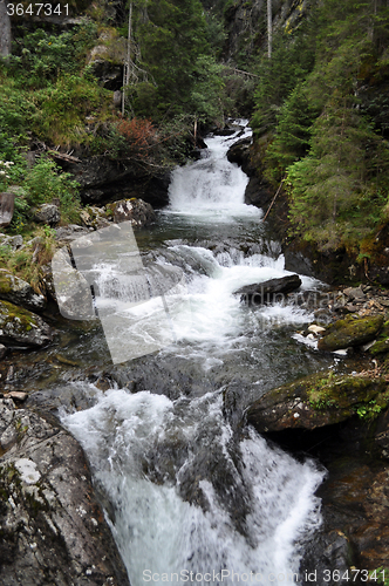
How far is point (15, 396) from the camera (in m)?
4.641
